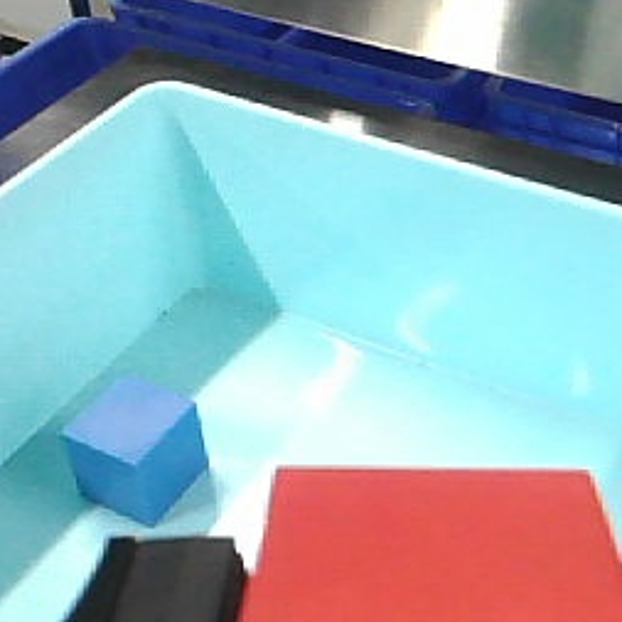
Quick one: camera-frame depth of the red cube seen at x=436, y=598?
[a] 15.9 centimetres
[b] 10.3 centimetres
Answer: [b]
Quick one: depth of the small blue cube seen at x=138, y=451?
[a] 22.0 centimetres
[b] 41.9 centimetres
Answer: [b]
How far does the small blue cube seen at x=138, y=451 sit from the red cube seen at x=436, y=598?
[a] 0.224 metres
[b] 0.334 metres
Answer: [b]
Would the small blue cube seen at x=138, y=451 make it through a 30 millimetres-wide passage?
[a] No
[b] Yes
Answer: [a]
